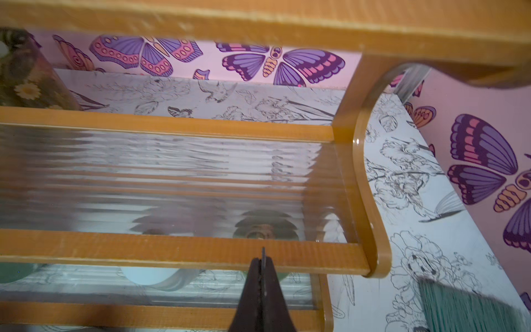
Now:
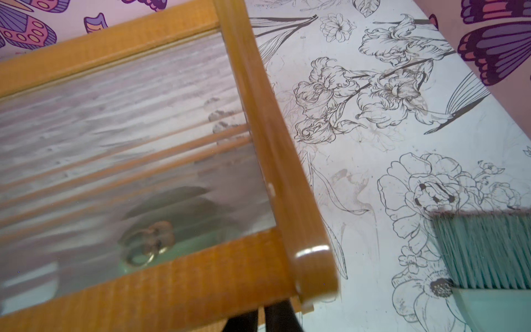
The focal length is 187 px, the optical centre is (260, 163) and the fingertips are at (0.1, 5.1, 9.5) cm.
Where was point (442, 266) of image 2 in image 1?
[423, 317]
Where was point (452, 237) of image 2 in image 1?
[432, 298]
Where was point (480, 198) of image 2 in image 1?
[453, 278]
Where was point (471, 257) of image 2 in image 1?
[444, 315]
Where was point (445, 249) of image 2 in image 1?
[426, 305]
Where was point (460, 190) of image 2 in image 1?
[440, 268]
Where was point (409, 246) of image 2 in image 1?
[401, 296]
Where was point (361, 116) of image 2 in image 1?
[376, 195]
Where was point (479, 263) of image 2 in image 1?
[449, 322]
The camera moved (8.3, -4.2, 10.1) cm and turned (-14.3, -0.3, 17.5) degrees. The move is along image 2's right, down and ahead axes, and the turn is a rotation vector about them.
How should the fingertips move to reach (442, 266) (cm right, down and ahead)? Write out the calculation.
Match in image 1: (423, 317)
Lens distortion: small, but non-square pixels can throw off triangulation
Depth ≈ 18.5 cm
Right of the camera ≈ 18.0 cm
Down from the camera ≈ 9.5 cm
Offset = (right, down, depth) − fingertips = (18.0, 9.5, 18.5) − (0.1, 5.1, 9.5) = (17.9, 4.4, 9.0) cm
Between the fingers? no
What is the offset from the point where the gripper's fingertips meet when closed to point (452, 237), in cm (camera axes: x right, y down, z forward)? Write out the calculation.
Match in image 1: (432, 298)
Lens distortion: small, but non-square pixels can throw off triangulation
Depth ≈ 18.3 cm
Right of the camera ≈ 18.8 cm
Down from the camera ≈ 6.9 cm
Offset = (right, down, depth) − fingertips = (18.8, 6.9, 18.3) − (0.1, 5.1, 9.5) = (18.7, 1.8, 8.8) cm
Between the fingers? no
